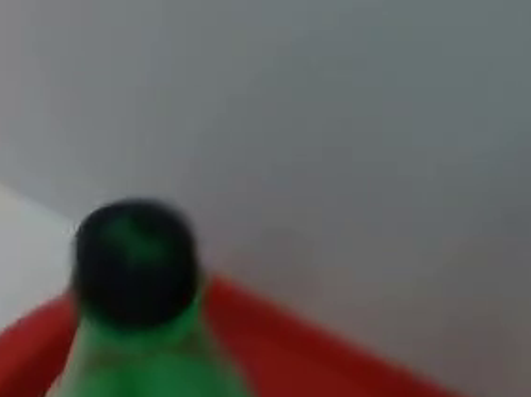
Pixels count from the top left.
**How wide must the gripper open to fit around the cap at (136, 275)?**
29 mm

